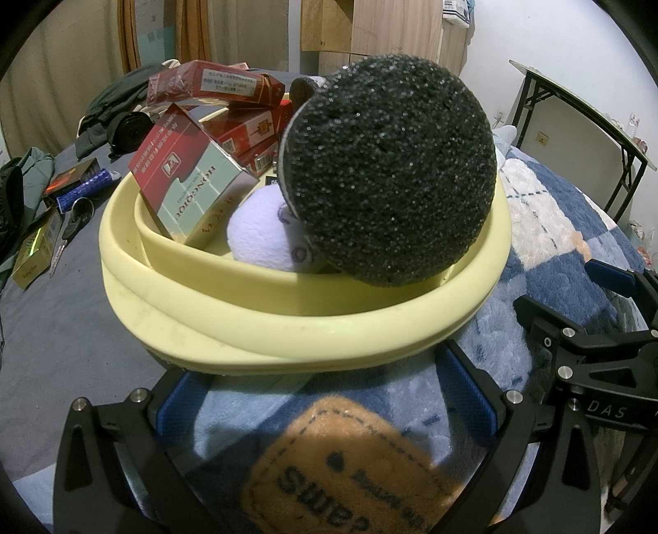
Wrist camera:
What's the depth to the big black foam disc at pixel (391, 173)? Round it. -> 2 inches
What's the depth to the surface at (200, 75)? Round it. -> 3 inches
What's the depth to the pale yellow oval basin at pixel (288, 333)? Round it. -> 2 inches
